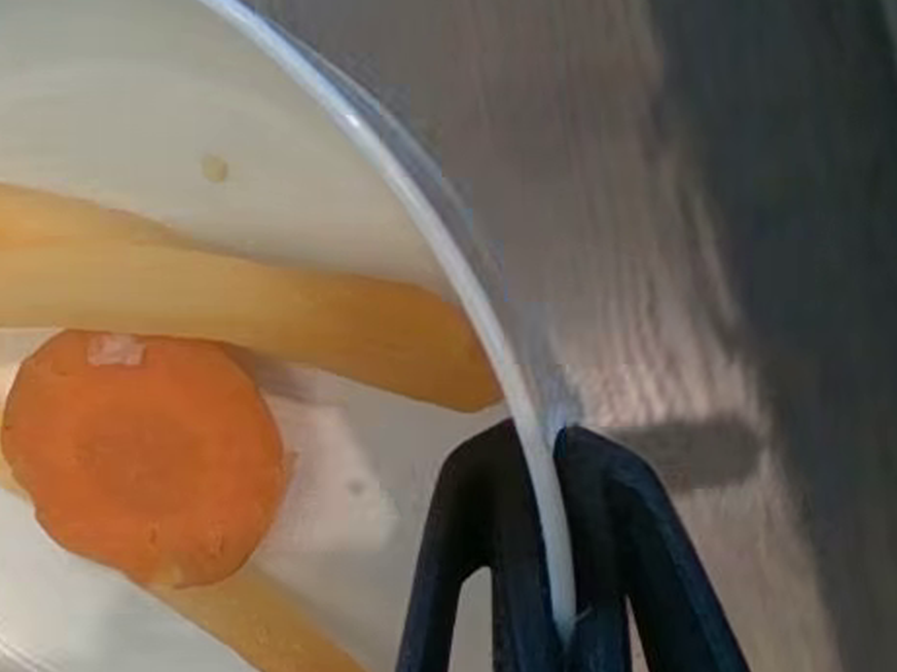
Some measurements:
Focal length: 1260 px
Input: Quick one: is the round slice under 0.056 meters wide?
A) No
B) Yes
Output: B)
Input: Depth of the round slice from the viewer?
A) 0.280 meters
B) 0.138 meters
Output: B)
